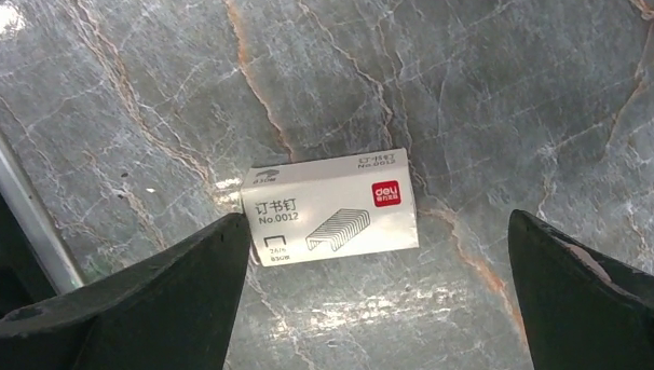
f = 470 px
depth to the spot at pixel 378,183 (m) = 0.145
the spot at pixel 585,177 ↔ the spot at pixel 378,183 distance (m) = 0.075
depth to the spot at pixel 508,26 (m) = 0.136
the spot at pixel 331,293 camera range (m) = 0.185
